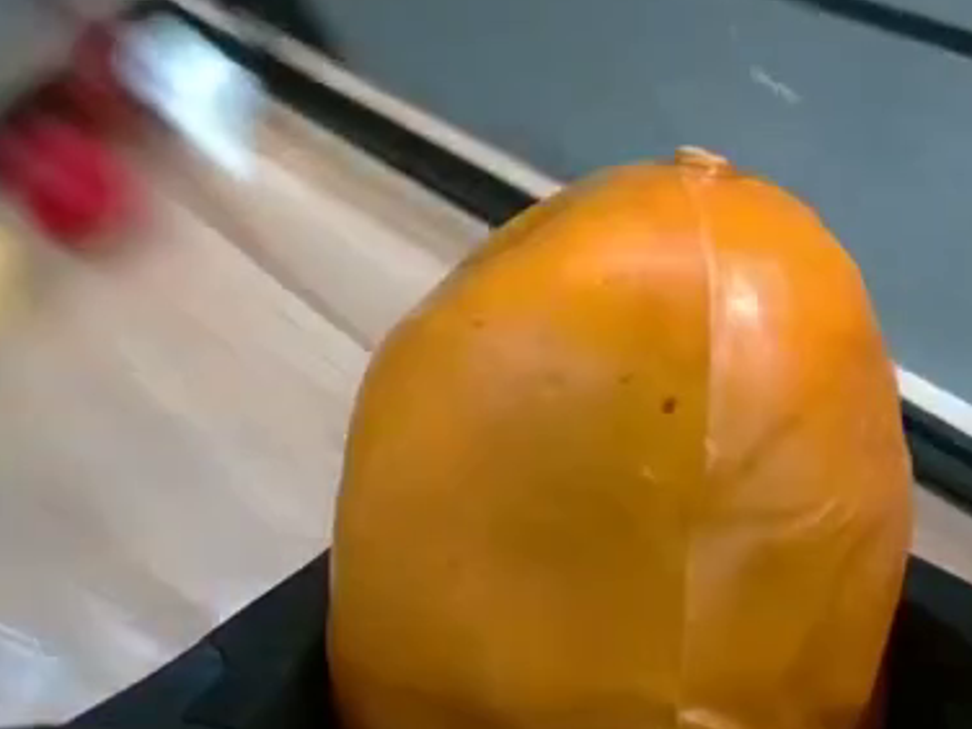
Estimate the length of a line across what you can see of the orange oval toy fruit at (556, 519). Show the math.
True size ≈ 5.4 cm
Edges: (337, 519), (908, 519)
Size in pixels = 908 - 337 = 571 px
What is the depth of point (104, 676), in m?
0.384
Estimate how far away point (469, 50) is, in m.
2.090
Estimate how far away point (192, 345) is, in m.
0.489
